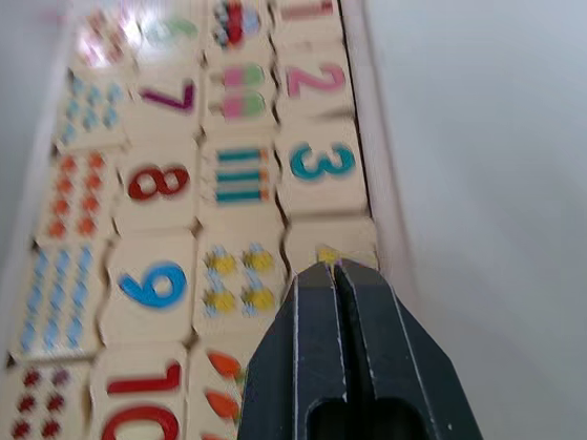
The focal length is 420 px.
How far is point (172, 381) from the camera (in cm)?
11.4
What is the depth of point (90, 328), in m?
0.122
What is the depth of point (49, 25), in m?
0.182
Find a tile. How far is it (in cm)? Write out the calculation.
Position in the image: (150, 269)
Opposite edges: (145, 343), (149, 236)
Apparent size = √((149 − 145)² + (343 − 236)²) = 107 px
True size ≈ 3.4 cm
Depth = focal length × true size ÷ apparent size = 420 × 3.4 ÷ 107 = 13.3 cm
